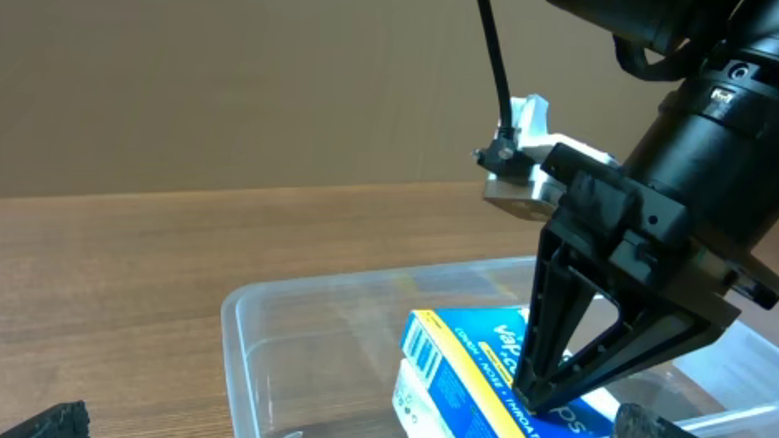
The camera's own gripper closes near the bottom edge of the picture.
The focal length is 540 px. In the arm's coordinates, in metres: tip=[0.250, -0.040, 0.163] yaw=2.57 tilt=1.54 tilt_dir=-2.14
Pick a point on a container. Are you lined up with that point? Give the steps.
Container: at (771, 420)
Going straight down, the gripper lands: below the image
Offset right in the image ≈ 0.191 m
Offset up in the image ≈ 0.101 m
Image right, in the arm's axes = (cos(yaw), sin(yaw)) = (cos(2.57), sin(2.57)) = (-0.841, 0.541)
Image up, in the arm's axes = (-sin(yaw), cos(yaw)) = (-0.541, -0.841)
Move = offset right × image right + offset up × image up = 0.191 × (-0.841, 0.541) + 0.101 × (-0.541, -0.841) = (-0.215, 0.018) m
Target = tip + move = (0.250, -0.040) + (-0.215, 0.018) = (0.035, -0.022) m
Distance to move = √((-0.215)² + 0.018²) = 0.216 m
Lined up (within 0.02 m)? 0.216 ≥ 0.02, so no
